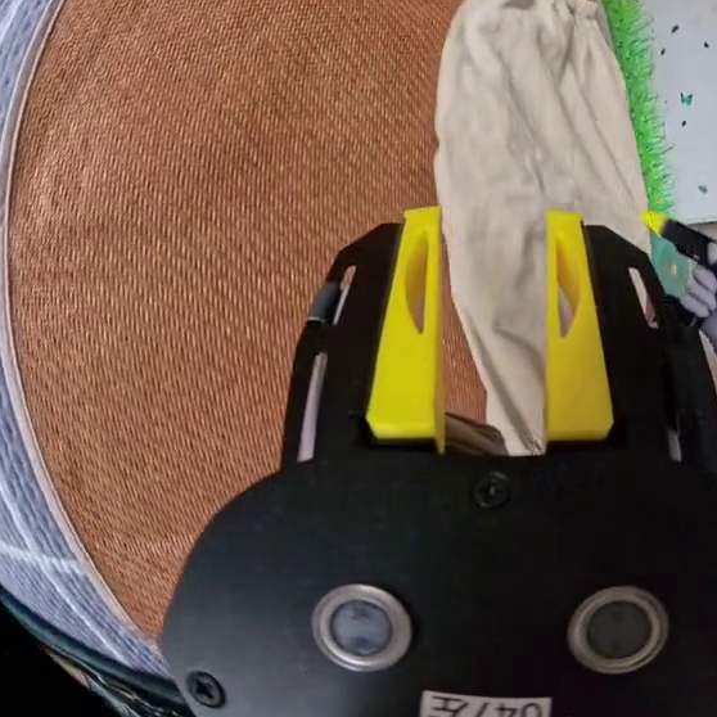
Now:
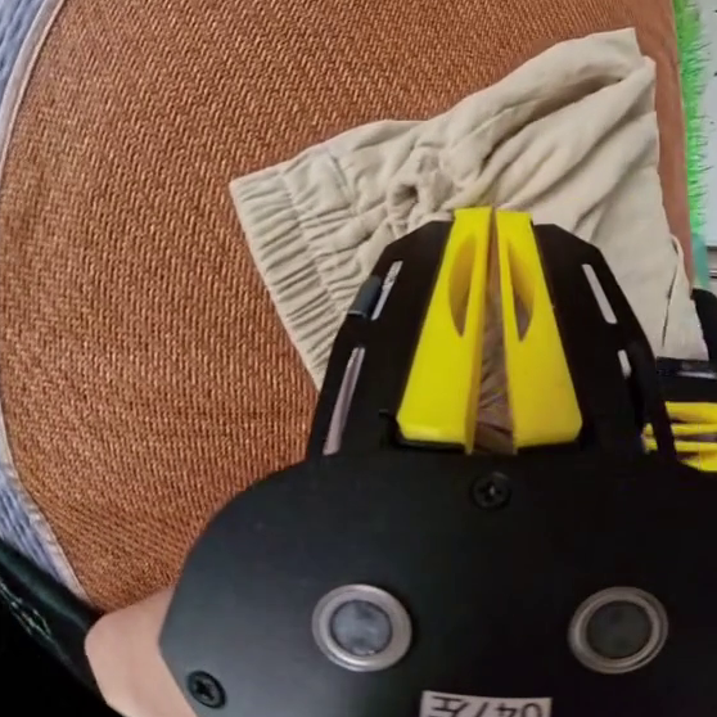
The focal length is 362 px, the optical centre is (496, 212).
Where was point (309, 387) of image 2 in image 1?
hidden
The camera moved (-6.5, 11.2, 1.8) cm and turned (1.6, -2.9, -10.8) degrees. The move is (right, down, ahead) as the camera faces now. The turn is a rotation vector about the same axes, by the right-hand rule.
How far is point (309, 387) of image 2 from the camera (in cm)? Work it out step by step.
Same point in image 1: hidden, so can't triangulate
Depth by eye ~ 18.2 cm
